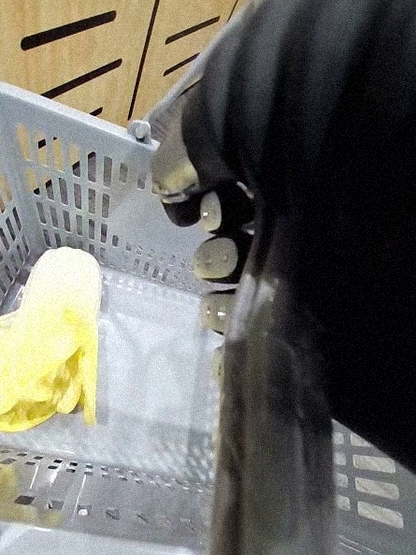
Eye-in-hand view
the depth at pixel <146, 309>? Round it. approximately 38 cm
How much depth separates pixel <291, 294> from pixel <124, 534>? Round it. approximately 6 cm
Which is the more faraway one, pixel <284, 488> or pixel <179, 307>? pixel <179, 307>
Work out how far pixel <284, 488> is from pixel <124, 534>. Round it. approximately 11 cm
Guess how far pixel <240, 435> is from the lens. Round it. approximately 6 cm
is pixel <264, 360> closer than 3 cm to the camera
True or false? false
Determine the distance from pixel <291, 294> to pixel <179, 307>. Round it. approximately 34 cm
